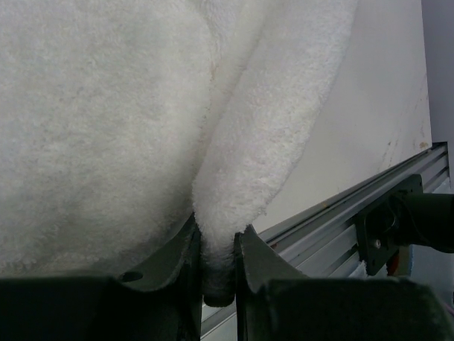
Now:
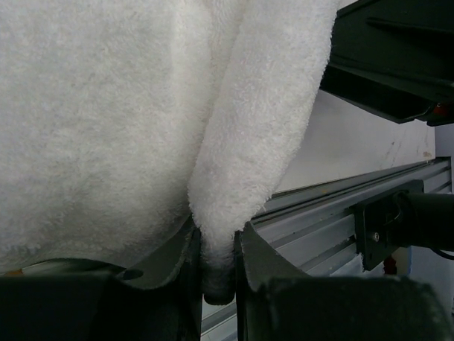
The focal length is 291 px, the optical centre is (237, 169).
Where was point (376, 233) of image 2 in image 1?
[377, 240]
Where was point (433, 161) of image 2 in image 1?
[430, 148]
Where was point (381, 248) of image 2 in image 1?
[383, 251]
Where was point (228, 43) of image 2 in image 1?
[222, 99]
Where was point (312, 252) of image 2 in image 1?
[317, 269]
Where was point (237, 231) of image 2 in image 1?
on the gripper
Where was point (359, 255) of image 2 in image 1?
[362, 262]
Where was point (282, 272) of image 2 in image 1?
on the gripper
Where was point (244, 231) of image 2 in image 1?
on the gripper
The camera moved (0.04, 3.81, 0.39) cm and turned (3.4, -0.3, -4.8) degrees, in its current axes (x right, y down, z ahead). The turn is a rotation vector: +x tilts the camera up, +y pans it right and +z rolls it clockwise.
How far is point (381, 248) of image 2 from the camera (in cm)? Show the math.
Match in image 1: (383, 251)
Lens distortion: small
Without the rotation = (383, 251) rotated by (-3.4, 0.3, 4.8) degrees = (380, 283)
Disparity in y = 283 − 248 = 35 px
Pixels from centre = 283 − 169 = 114 px
Depth = (focal length × move down − pixels from centre × move ahead) ÷ disparity = (291 × 3.81 − 114 × 0.39) ÷ 35 = (1108.71 − 44.46) ÷ 35 = 1064.25 ÷ 35 = 30.4 cm
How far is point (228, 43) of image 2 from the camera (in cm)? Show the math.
Match in image 1: (222, 99)
Lens distortion: small
Without the rotation = (222, 99) rotated by (-3.4, 0.3, 4.8) degrees = (229, 116)
Disparity in y = 116 − 43 = 73 px
Pixels from centre = 116 − 169 = -53 px
Depth = (focal length × move down − pixels from centre × move ahead) ÷ disparity = (291 × 3.81 − (-53) × 0.39) ÷ 73 = (1108.71 − (-20.67)) ÷ 73 = 1129.38 ÷ 73 = 15.5 cm
